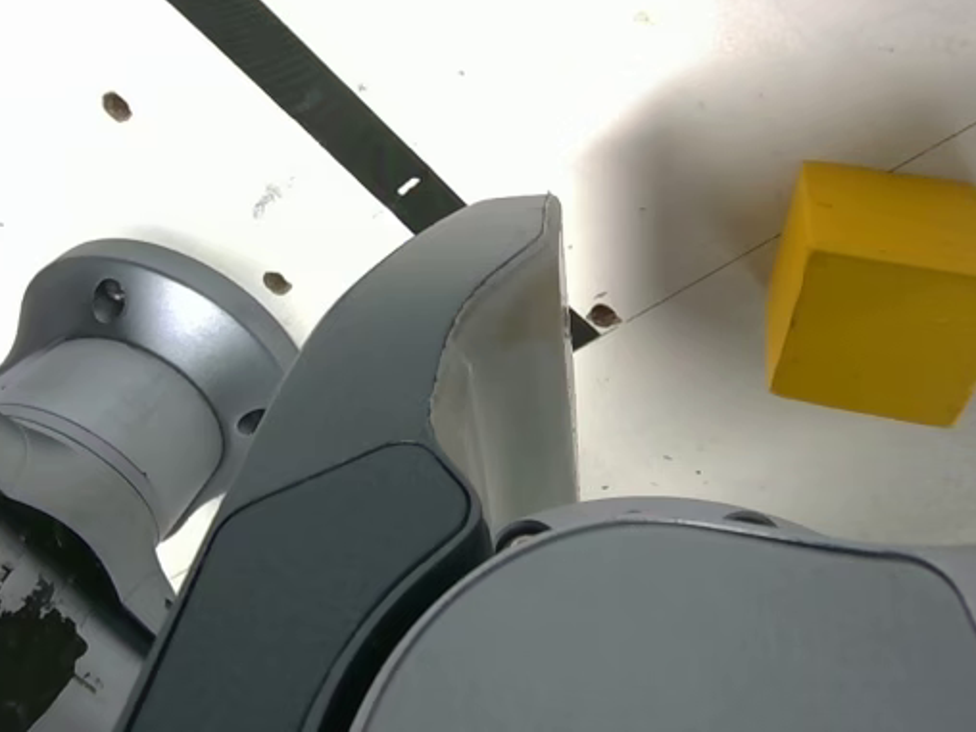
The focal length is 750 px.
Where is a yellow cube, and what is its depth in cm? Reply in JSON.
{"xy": [896, 281], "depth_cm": 14.4}
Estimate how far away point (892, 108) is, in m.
0.17
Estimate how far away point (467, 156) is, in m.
0.20
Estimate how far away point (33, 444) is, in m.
0.20
